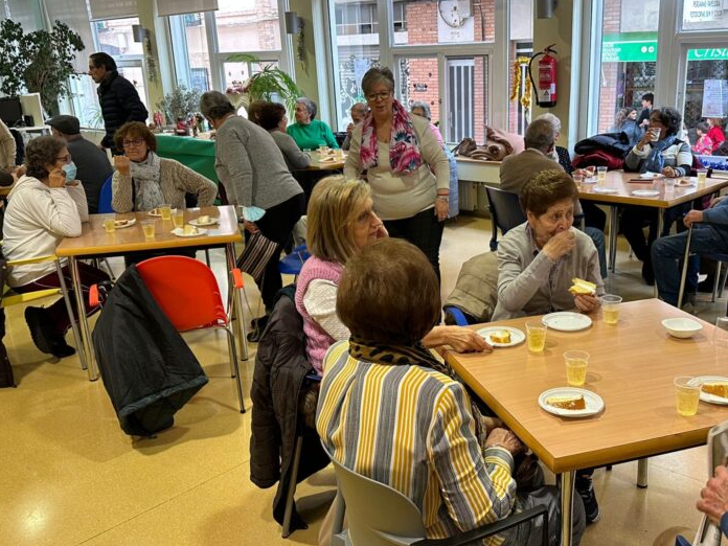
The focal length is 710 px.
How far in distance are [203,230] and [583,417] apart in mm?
2626

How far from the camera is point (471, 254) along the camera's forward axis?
599 centimetres

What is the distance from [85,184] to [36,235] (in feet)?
4.46

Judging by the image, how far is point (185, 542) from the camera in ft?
8.20

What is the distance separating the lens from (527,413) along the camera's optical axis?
5.50 ft

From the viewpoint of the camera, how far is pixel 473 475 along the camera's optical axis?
141 cm

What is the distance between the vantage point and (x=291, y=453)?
7.60ft

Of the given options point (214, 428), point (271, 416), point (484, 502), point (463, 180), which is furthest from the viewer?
point (463, 180)

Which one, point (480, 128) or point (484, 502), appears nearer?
point (484, 502)

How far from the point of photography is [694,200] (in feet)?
15.7

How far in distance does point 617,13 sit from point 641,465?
4.92 metres

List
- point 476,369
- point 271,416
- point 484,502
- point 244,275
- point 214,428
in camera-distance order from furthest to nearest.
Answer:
1. point 244,275
2. point 214,428
3. point 271,416
4. point 476,369
5. point 484,502

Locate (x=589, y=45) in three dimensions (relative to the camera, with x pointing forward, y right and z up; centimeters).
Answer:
(634, 203, 205)

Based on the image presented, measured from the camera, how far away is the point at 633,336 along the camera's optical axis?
2140 millimetres

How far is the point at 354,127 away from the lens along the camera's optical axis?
166 inches

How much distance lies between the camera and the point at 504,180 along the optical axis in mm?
4136

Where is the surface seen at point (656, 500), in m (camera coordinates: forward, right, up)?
(2.50, 1.07, -0.83)

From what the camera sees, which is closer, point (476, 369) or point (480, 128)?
point (476, 369)

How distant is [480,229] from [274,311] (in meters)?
4.86

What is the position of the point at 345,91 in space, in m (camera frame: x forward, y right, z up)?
(8.75, -0.21, 2.19)

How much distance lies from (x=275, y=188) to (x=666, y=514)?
9.53 feet

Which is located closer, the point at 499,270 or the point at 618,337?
the point at 618,337

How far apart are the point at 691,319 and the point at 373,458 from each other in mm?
1335
